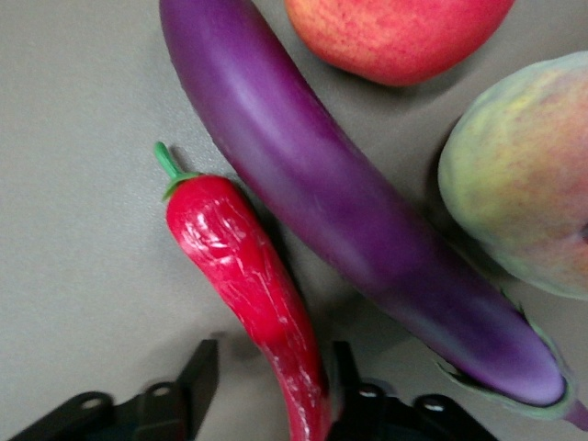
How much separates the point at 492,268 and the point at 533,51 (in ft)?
0.316

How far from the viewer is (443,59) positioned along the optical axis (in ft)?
0.386

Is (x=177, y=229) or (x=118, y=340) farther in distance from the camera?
(x=118, y=340)

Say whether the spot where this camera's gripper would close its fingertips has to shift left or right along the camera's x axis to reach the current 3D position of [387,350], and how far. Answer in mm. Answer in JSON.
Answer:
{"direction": "right", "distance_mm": 52}

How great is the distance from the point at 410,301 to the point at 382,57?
3.41 inches

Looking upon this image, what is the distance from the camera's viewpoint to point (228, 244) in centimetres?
13.1

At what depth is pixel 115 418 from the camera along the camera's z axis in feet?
0.352

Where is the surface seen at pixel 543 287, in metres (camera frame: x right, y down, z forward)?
(0.088, 0.022, 0.125)

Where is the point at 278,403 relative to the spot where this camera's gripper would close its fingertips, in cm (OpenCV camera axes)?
(0.2, 2.1, 0.1)

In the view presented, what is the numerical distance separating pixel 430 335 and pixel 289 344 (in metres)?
0.055

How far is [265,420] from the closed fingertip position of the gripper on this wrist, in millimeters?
30

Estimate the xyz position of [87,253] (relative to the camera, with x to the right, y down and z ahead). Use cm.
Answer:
(-9.1, 1.2, 15.3)

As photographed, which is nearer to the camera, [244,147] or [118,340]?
[244,147]

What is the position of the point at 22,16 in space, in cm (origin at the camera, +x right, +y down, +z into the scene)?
(-11.0, -8.3, 14.2)

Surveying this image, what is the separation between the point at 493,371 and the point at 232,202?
12.3 centimetres

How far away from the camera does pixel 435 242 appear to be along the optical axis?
0.134 meters

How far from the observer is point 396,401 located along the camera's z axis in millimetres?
118

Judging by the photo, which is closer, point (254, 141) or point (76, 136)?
point (254, 141)

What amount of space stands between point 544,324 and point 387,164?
0.107 metres

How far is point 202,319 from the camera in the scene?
159 millimetres

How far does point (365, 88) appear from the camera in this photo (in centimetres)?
15.1

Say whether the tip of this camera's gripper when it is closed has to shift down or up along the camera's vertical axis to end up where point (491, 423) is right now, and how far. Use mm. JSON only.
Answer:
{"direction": "down", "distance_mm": 34}

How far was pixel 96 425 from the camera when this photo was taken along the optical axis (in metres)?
0.101

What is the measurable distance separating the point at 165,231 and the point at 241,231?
4.2 cm

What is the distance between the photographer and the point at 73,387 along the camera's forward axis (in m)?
0.159
